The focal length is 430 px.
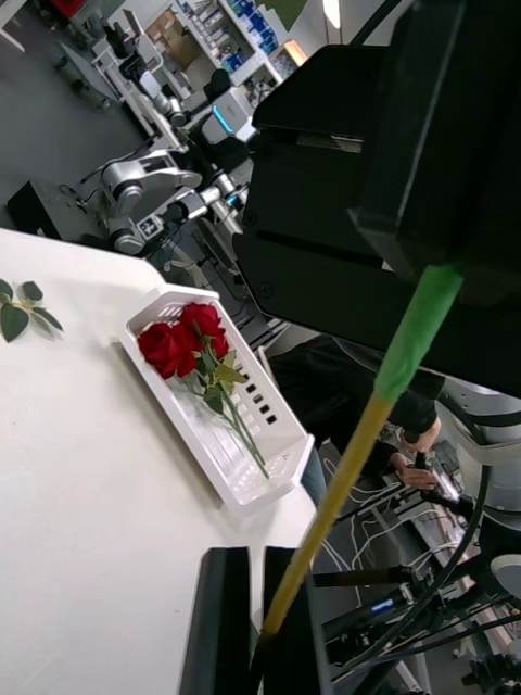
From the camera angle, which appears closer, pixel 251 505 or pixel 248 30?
pixel 251 505

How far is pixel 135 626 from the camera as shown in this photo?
399mm

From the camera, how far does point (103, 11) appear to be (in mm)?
5514

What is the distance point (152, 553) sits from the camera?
0.473m

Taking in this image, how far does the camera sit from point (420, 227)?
0.214 feet

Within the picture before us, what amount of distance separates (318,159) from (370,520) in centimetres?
437.4

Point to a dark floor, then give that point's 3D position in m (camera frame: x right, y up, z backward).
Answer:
(54, 141), at (-1.482, 1.505, -3.074)

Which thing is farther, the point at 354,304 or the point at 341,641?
the point at 341,641

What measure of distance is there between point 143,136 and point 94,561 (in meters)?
6.589

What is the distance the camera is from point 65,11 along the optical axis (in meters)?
5.154

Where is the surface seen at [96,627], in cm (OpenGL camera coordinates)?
(-14.0, -24.3, -36.5)

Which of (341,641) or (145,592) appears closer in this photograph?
(145,592)

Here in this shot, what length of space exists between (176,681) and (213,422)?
0.414 meters

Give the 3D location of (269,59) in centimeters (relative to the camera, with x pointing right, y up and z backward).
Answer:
(15.0, 376.9, -549.7)

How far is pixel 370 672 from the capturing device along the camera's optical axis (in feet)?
3.911

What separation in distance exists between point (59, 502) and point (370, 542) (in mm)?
3805

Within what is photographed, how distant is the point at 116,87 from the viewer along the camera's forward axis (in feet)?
18.597

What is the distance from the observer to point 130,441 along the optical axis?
559 millimetres
